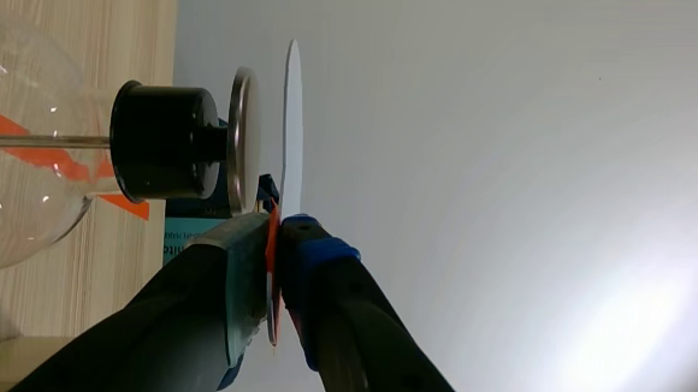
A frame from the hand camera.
What's the camera's distance to the black stopper? Round it.
=> 0.14 meters
How wide is the black stopper from the gripper's point of view? Round it.
=> 0.03 meters
